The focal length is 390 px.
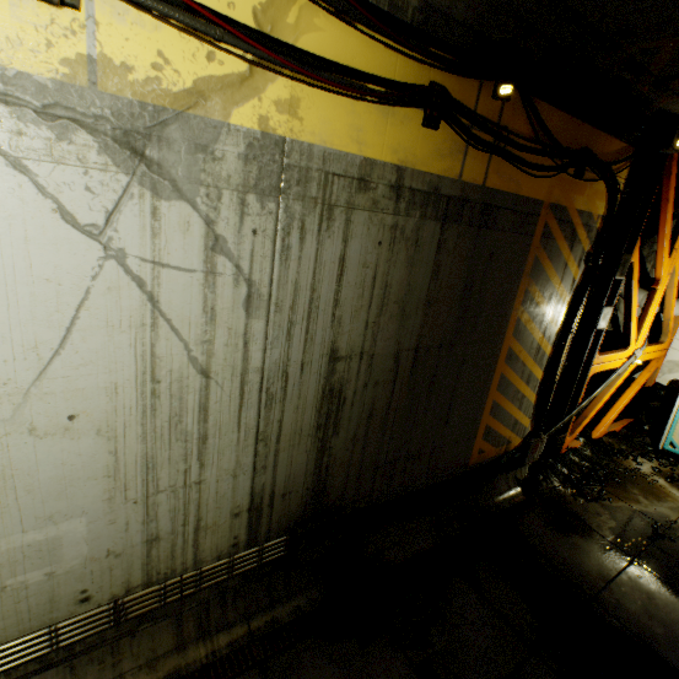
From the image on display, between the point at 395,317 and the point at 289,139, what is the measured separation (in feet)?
7.39

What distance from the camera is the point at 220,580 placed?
4.62 metres

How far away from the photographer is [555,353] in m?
6.96

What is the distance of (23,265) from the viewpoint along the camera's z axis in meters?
2.67

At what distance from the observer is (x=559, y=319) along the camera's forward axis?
6699 mm

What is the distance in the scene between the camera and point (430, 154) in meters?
4.02

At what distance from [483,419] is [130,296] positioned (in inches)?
218

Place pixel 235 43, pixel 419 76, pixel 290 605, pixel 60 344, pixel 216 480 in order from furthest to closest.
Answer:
pixel 290 605 → pixel 216 480 → pixel 419 76 → pixel 60 344 → pixel 235 43

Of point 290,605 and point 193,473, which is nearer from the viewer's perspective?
point 193,473

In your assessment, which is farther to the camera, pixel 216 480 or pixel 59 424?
pixel 216 480

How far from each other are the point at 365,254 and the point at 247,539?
11.5 feet

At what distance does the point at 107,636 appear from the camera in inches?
162

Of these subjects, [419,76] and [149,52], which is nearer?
[149,52]

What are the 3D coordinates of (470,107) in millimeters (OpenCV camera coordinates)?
(1416, -2495, 4070)

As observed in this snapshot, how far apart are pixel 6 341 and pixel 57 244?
0.75 meters

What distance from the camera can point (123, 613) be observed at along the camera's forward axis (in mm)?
4086

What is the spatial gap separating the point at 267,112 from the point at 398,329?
2.67 metres

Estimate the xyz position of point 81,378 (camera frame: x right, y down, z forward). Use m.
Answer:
(-1.97, 0.29, 3.11)

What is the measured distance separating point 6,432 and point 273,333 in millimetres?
2099

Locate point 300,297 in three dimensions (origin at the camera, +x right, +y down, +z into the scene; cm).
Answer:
(-38, -41, 384)

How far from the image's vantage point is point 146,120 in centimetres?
271

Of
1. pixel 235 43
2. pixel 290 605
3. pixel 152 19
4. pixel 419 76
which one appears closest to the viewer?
pixel 152 19

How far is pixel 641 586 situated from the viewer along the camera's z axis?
239 inches
